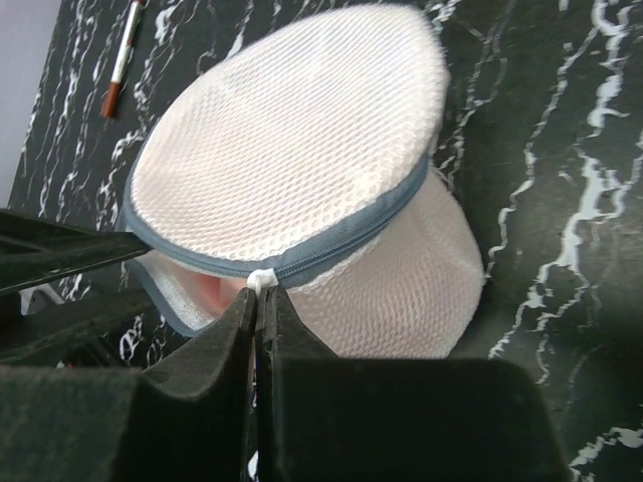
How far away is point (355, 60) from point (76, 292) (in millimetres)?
481

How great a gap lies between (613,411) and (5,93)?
2.601 ft

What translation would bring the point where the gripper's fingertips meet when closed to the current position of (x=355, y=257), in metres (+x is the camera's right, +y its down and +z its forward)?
(0.034, -0.013, 0.013)

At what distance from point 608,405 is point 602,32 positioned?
0.205 meters

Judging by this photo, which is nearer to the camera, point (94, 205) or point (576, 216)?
point (576, 216)

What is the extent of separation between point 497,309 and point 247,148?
0.184 m

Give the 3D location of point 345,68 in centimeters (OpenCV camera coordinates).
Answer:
(1.0, -7.3, 18.6)

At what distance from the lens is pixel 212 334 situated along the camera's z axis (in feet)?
0.310

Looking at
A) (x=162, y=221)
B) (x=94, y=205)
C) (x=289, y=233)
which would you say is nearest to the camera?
(x=289, y=233)

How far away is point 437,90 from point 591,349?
0.175 meters

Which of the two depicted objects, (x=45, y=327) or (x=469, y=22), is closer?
(x=45, y=327)

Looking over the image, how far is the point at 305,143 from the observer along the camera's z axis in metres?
0.173

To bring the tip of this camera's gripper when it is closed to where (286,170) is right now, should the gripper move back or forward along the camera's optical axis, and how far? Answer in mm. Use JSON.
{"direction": "forward", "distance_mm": 21}

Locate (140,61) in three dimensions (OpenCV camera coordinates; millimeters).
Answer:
(-208, -206, 482)

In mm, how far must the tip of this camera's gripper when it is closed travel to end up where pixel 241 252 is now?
18

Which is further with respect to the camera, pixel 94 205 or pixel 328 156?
pixel 94 205

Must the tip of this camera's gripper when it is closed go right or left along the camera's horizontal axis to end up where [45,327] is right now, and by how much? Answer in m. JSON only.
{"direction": "left", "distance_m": 0.088}

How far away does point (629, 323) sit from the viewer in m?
0.241

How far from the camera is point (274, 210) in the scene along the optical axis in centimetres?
16.0

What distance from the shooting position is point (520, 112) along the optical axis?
276 millimetres

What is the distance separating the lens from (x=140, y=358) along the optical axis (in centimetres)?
44.3

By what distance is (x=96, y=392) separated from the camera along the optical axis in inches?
1.20

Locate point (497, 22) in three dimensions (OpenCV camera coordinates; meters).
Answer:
(0.111, -0.139, 0.287)

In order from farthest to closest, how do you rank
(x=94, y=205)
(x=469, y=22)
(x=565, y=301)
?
(x=94, y=205) > (x=469, y=22) > (x=565, y=301)

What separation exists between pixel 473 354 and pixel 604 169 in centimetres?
12.9

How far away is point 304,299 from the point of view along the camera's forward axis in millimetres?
162

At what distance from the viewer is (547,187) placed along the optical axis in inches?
10.45
